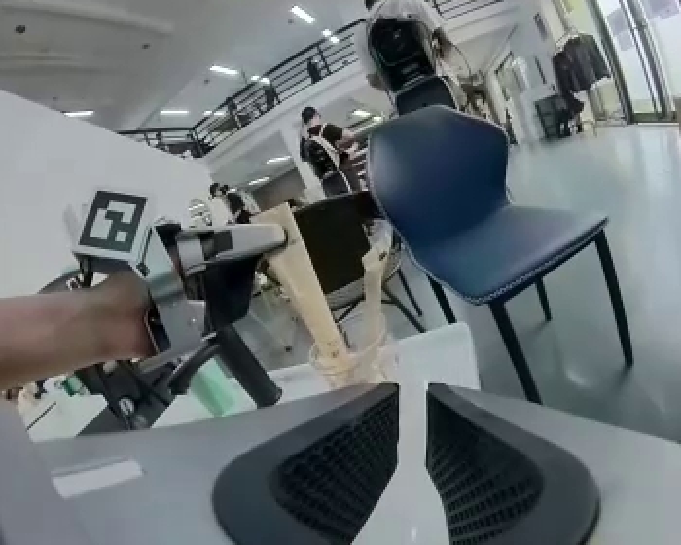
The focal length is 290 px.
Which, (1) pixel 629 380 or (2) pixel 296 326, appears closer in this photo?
(1) pixel 629 380

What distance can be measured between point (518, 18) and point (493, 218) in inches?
213.66

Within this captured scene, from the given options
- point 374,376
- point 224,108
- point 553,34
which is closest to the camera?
point 374,376

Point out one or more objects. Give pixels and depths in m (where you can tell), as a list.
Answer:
- clear cup (349,355)
- toothbrush (294,290): 0.311 m

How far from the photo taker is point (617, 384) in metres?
0.509

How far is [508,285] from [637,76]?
382.8 cm

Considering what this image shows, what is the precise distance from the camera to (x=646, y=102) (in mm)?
1785

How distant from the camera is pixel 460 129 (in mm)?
775

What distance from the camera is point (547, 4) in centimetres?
250.0

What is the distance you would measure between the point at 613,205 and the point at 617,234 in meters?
0.386

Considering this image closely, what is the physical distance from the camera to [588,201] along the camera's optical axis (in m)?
1.393

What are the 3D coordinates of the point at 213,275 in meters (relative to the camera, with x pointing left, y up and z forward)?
(0.128, -0.004, 0.298)

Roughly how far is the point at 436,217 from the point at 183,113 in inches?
339.75

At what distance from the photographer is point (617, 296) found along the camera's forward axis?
49.0cm

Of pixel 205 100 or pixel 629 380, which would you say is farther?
pixel 205 100

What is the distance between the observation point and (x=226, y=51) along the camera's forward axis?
591.3cm

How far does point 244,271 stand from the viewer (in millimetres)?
315

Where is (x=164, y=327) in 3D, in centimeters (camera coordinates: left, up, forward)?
(15.6, -5.0, 25.6)
